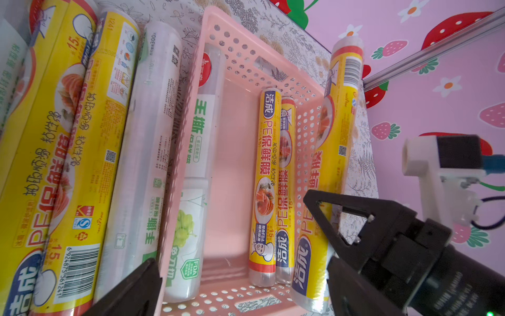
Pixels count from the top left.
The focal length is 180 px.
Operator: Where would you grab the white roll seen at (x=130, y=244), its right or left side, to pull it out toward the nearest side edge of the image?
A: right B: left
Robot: B
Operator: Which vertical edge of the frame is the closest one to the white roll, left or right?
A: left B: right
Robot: A
